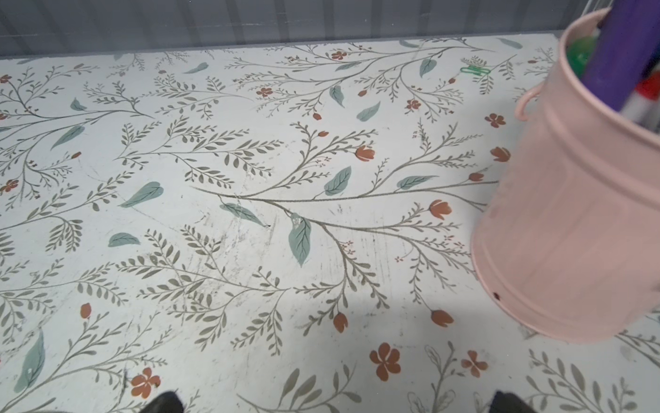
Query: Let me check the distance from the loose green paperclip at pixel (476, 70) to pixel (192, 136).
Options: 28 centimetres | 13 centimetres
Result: 28 centimetres
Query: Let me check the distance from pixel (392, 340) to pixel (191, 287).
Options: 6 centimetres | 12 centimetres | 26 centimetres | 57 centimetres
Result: 12 centimetres
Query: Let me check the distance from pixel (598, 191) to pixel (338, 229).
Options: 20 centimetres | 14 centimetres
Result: 14 centimetres
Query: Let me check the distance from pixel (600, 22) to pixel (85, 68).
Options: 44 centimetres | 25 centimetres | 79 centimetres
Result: 44 centimetres
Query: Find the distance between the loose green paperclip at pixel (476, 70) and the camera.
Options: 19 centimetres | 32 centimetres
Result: 32 centimetres
